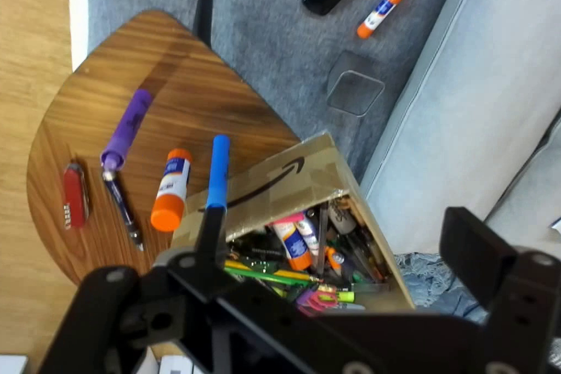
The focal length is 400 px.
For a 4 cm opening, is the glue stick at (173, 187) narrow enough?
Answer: yep
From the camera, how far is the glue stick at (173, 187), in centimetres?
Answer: I'd say 37.1 cm.
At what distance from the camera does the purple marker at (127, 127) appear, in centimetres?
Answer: Roughly 34.1 cm.
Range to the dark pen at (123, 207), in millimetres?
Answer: Depth: 472 mm.
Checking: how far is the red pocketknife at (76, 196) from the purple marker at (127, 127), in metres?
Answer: I'd say 0.155 m.
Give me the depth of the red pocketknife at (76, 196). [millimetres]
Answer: Roughly 449 mm from the viewpoint.
